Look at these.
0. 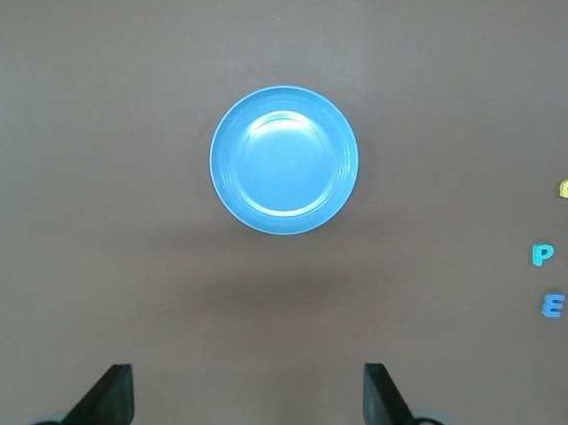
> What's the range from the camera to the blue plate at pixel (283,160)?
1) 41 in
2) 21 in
2
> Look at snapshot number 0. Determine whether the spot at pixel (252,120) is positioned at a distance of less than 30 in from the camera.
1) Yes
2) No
1
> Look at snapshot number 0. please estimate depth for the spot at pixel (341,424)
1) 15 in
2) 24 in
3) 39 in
2
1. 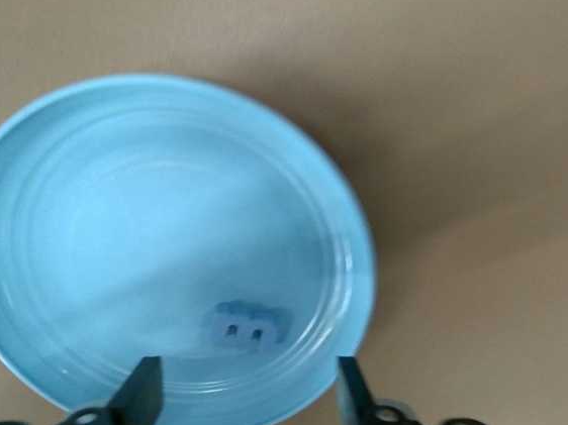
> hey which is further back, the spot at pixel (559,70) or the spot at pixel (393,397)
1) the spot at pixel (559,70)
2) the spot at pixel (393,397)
2
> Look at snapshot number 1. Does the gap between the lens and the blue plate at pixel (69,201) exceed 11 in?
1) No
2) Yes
1
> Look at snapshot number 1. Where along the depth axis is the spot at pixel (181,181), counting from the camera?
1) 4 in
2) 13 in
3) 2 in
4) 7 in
4
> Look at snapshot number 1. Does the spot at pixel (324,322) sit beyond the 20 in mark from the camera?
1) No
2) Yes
1
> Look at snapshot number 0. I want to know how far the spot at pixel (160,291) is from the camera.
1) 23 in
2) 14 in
1
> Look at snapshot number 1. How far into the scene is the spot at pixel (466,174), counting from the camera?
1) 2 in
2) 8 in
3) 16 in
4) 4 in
2
